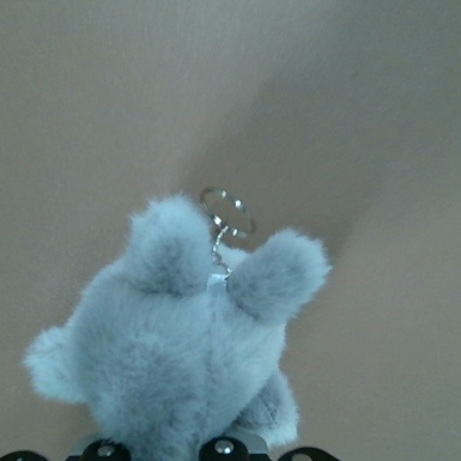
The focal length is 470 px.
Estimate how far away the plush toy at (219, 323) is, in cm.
13.3
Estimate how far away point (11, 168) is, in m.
0.220
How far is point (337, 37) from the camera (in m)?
0.201
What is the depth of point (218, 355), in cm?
12.8
